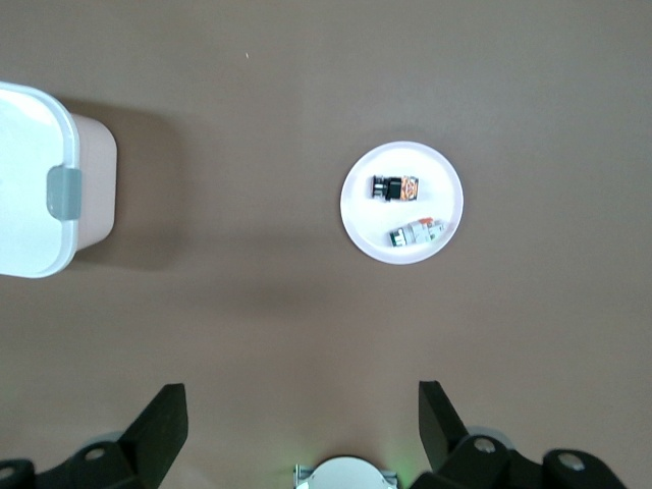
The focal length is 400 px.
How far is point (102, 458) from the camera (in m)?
0.102
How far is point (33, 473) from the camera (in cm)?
10.2
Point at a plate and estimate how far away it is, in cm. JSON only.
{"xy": [370, 218], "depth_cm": 61.7}
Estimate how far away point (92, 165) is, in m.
0.536
